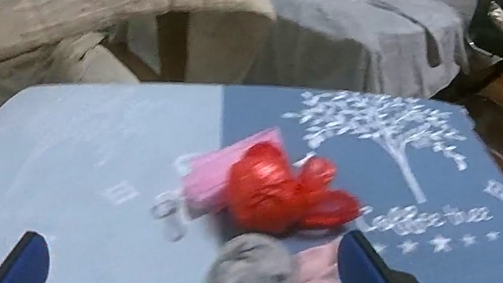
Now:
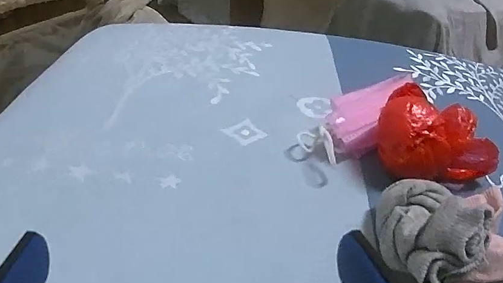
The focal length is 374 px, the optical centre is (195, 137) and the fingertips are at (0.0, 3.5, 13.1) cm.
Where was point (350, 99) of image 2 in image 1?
[210, 160]
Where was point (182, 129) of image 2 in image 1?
[69, 192]
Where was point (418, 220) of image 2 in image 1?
[237, 275]
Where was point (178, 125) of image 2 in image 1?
[66, 188]
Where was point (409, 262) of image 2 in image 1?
out of view
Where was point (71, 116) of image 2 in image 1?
out of view
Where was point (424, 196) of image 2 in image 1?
[251, 252]
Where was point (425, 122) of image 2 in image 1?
[269, 180]
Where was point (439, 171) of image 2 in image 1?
[294, 222]
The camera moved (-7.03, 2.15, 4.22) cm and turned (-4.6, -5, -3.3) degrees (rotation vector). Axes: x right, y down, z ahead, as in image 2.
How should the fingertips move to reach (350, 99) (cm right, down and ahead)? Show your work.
Match in image 1: (210, 160)
Lens distortion: too large to triangulate
Depth by eye ≈ 23.3 cm
Right of the camera ≈ 10.4 cm
Down from the camera ≈ -2.5 cm
Offset = (right, down, depth) − fingertips = (10.4, -2.5, 23.3) − (0.0, 3.5, 13.1) = (10.4, -6.0, 10.2) cm
If I closed now, would that point be between the fingertips? no
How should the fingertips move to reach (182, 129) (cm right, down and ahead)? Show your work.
Match in image 1: (69, 192)
Lens distortion: too large to triangulate
Depth by eye ≈ 26.4 cm
Right of the camera = (x − centre x) × depth / focal length = (182 − 195) × 26.4 / 374 = -0.9 cm
Down from the camera = (y − centre y) × depth / focal length = (129 − 137) × 26.4 / 374 = -0.6 cm
Offset = (right, down, depth) − fingertips = (-0.9, -0.6, 26.4) − (0.0, 3.5, 13.1) = (-0.9, -4.1, 13.3) cm
If I closed now, would that point be between the fingertips? no
